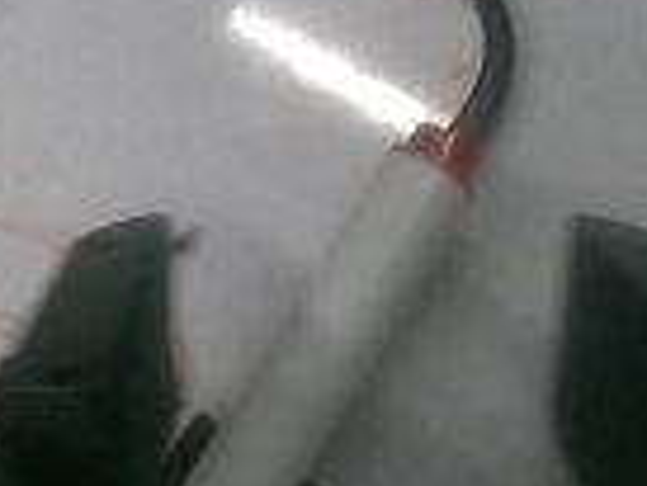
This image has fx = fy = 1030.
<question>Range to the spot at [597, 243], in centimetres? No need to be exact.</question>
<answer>I'd estimate 9 centimetres.</answer>
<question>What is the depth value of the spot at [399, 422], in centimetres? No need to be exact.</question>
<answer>The camera is 12 centimetres from the spot at [399, 422].</answer>
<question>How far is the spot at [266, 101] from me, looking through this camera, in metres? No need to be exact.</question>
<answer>Depth: 0.14 metres.</answer>
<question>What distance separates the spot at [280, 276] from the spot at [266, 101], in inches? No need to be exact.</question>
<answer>They're about 1 inch apart.</answer>
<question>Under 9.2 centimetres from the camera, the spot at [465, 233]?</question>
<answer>No</answer>
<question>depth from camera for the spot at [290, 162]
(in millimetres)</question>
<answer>The spot at [290, 162] sits about 132 millimetres away.</answer>
